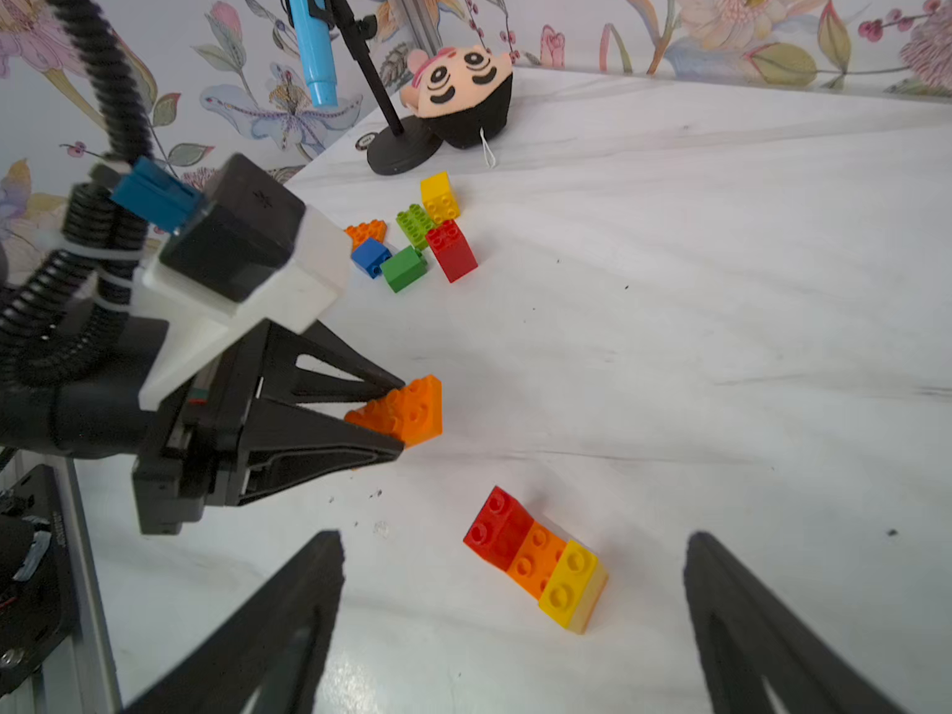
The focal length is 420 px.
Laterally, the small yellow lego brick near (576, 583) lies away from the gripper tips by 1.2 inches to the right.
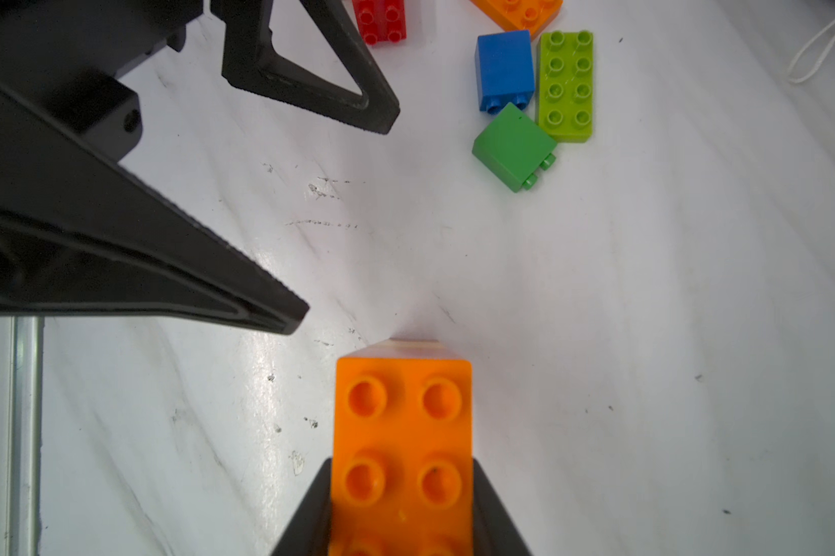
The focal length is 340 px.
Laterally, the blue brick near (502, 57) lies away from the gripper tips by 2.4 inches to the right.
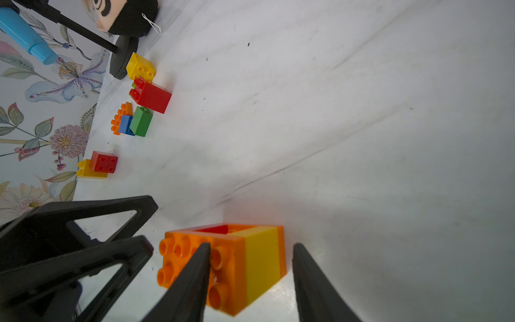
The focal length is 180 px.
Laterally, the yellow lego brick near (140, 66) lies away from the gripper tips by 7.3 inches to the left.
